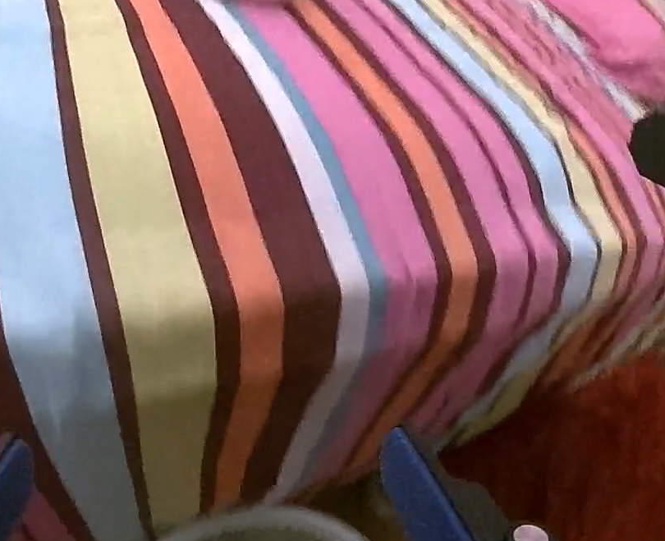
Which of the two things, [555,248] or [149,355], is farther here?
[555,248]

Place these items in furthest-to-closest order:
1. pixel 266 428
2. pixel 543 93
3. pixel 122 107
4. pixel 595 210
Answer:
pixel 543 93, pixel 595 210, pixel 266 428, pixel 122 107

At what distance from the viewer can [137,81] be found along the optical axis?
0.619ft

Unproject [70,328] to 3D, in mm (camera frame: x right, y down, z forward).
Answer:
(-78, 17, 136)

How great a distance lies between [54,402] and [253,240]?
0.087 m

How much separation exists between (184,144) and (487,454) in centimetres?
40.5

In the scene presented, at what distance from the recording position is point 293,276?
0.575 feet

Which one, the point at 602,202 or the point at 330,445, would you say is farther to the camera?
the point at 602,202

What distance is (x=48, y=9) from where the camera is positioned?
7.93 inches

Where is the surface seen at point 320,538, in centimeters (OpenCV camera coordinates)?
(0.0, 21.5, 37.1)

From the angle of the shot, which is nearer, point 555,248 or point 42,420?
point 42,420

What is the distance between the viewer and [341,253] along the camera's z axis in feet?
0.615

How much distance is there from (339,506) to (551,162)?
0.502 meters

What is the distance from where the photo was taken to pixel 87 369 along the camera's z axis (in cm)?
14.2

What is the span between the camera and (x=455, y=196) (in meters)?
0.228

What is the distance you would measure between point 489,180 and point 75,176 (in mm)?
191

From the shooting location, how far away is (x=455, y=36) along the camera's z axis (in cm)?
34.0

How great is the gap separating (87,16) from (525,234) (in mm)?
241

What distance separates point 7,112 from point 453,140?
20.3 cm

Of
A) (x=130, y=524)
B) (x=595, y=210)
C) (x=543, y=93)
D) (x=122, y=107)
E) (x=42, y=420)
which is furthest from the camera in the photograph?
(x=543, y=93)

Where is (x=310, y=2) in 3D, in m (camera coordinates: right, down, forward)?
(-0.005, -0.168, 0.287)

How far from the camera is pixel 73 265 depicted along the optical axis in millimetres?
142

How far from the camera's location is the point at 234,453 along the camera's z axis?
0.736ft
